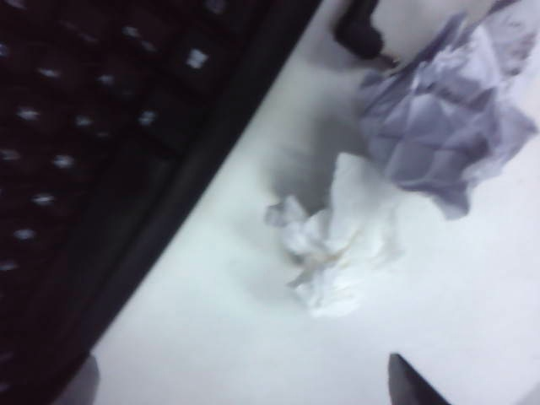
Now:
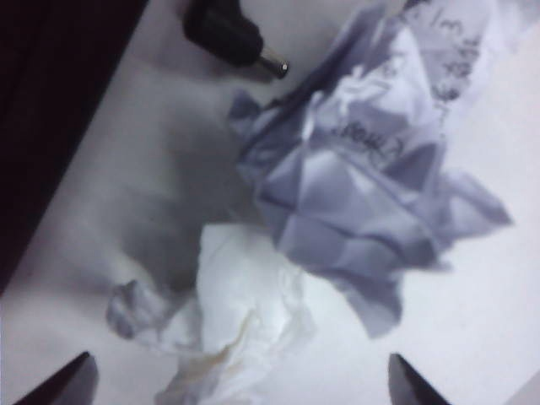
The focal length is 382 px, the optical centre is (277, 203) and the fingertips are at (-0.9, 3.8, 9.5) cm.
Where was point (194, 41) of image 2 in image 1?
[339, 42]
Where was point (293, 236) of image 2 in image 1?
[398, 158]
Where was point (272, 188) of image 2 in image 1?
[387, 127]
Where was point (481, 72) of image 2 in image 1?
[536, 56]
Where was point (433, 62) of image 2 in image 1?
[502, 51]
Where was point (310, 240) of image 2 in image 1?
[410, 159]
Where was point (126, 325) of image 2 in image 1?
[281, 220]
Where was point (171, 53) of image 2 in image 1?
[321, 54]
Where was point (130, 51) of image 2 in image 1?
[296, 51]
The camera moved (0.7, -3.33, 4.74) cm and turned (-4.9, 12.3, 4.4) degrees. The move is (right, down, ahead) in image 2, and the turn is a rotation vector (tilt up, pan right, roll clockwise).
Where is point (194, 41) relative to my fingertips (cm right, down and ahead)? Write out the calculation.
Same point in image 1: (339, 42)
Lens distortion: small
With the camera's turn undone = (339, 42) rotated by (4.9, -12.3, -4.4) degrees = (243, 2)
Shift in x = 243 - 194 = 49 px
Pixels from centre = 243 - 277 = -34 px
Depth = (focal length · move right - pixels from centre · move ahead) / shift = (382 · 0.7 - (-34) · 4.74) / 49 = (267.4 - (-161.16)) / 49 = 428.56 / 49 = 8.7 cm
Right of the camera = (x - centre x) · depth / focal length = (194 - 277) · 8.7 / 382 = -1.9 cm
Down from the camera = (y - centre y) · depth / focal length = (41 - 203) · 8.7 / 382 = -3.7 cm
Offset = (right, down, depth) - fingertips = (-1.9, -3.7, 8.7) - (-0.9, 3.8, 9.5) = (-1.0, -7.5, -0.8) cm
Between the fingers? no
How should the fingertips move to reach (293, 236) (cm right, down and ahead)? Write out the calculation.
Same point in image 1: (398, 158)
Lens distortion: small
With the camera's turn undone = (398, 158) rotated by (4.9, -12.3, -4.4) degrees = (309, 121)
Shift in y = 121 - 236 = -115 px
Pixels from centre = 121 - 203 = -82 px
Depth = (focal length · move down - pixels from centre · move ahead) / shift = (382 · (-3.33) - (-82) · 4.74) / (-115) = (-1272.06 - (-388.68)) / (-115) = -883.38 / (-115) = 7.7 cm
Right of the camera = (x - centre x) · depth / focal length = (293 - 277) · 7.7 / 382 = 0.3 cm
Down from the camera = (y - centre y) · depth / focal length = (236 - 203) · 7.7 / 382 = 0.7 cm
Offset = (right, down, depth) - fingertips = (0.3, 0.7, 7.7) - (-0.9, 3.8, 9.5) = (1.2, -3.1, -1.8) cm
Between the fingers? no
